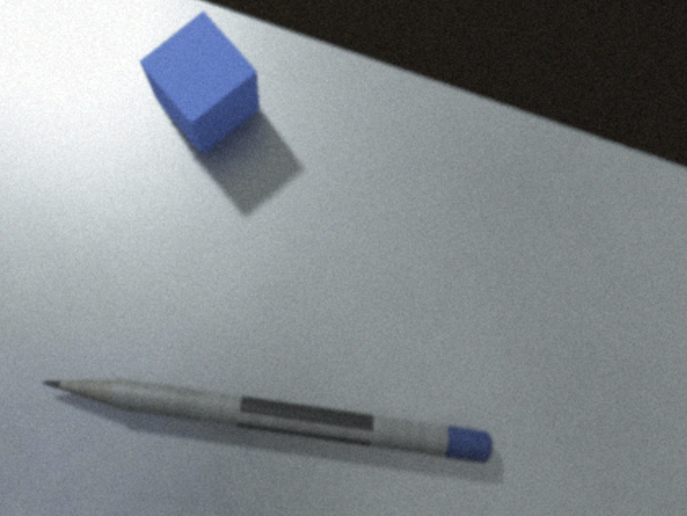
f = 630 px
Would the cube at pixel (203, 80) be more than 3 in from the camera in this shot?

yes

Let me know the depth of the pen at pixel (284, 417). Report lengths in inches. Number only.

6.6

Tell me if the point at (464, 49) is nearer to the camera than 60 in.

yes

How much distance separates the camera from the point at (645, 487)? Report lengths in inches. Number only.

7.1

